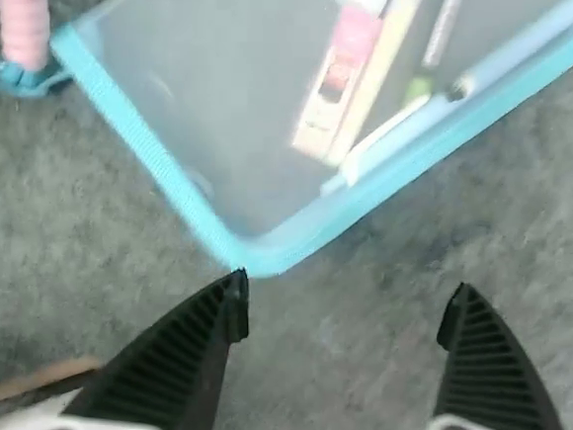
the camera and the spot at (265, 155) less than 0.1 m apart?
nope
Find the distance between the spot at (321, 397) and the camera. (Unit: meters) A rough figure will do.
0.23 m
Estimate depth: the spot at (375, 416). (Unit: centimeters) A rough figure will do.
23 cm
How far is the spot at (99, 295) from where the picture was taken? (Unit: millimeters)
205 mm
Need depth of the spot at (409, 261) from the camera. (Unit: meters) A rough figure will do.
0.22 m
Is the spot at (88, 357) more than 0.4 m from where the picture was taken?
nope
